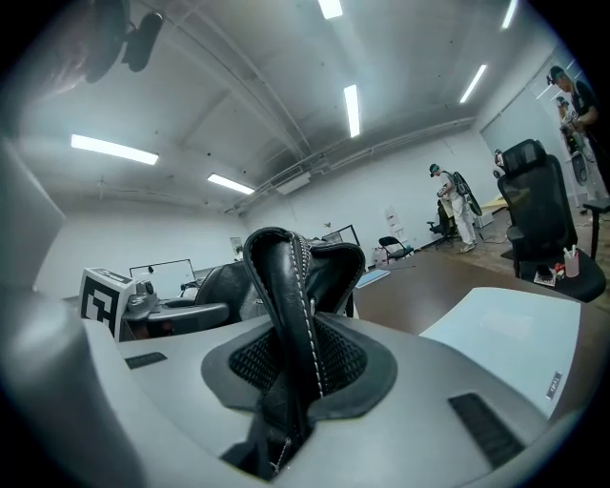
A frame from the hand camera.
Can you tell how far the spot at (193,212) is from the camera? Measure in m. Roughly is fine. 3.09m
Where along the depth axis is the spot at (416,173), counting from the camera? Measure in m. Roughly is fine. 2.97m
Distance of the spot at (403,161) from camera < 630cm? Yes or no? yes
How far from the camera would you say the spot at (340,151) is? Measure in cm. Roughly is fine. 343cm
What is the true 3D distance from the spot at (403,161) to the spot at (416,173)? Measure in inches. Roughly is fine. 18in
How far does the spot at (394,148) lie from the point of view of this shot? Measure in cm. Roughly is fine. 314cm
